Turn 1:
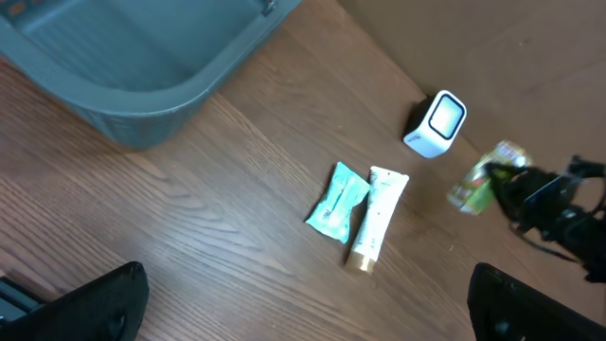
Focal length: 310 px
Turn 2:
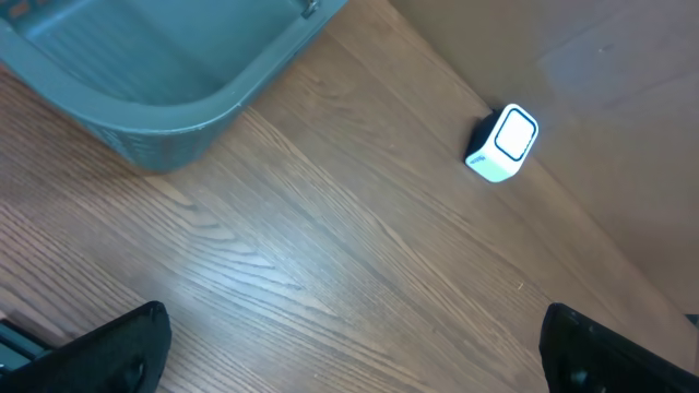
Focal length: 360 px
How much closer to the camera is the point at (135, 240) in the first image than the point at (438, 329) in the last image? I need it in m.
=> 0.163
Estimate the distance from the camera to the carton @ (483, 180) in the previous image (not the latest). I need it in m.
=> 0.508
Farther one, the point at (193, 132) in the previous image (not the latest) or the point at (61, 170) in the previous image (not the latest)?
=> point at (193, 132) in the previous image (not the latest)
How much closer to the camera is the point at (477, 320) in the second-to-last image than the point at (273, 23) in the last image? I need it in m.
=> 0.485
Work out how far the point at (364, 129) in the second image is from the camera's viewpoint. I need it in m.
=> 0.602
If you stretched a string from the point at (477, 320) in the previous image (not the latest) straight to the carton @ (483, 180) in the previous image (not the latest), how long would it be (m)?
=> 0.496
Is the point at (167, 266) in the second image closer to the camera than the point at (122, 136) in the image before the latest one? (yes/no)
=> no
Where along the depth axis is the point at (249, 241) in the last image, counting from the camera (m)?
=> 0.483
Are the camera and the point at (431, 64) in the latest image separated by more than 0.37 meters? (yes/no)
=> yes
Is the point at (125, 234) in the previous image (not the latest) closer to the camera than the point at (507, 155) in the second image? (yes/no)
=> yes
